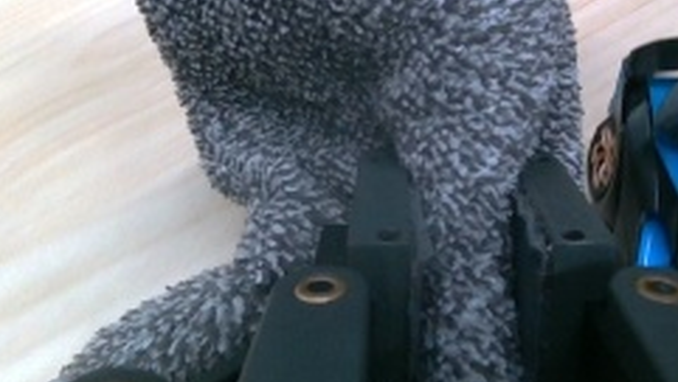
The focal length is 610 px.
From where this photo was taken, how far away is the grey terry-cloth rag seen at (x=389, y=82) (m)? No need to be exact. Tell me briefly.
The distance between the lens and the grey terry-cloth rag seen at (x=389, y=82) is 0.08 m.
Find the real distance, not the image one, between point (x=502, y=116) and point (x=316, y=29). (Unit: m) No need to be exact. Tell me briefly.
distance from point (x=502, y=116) to point (x=316, y=29) is roughly 0.03 m
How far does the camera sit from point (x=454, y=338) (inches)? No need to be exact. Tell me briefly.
The range from the camera to point (x=454, y=338) is 3 in.
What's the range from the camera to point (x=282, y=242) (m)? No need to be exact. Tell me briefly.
Looking through the camera, point (x=282, y=242) is about 0.09 m away.
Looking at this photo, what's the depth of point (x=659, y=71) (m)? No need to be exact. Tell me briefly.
Measured from the camera, point (x=659, y=71) is 0.15 m away.
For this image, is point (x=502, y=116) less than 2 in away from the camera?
no
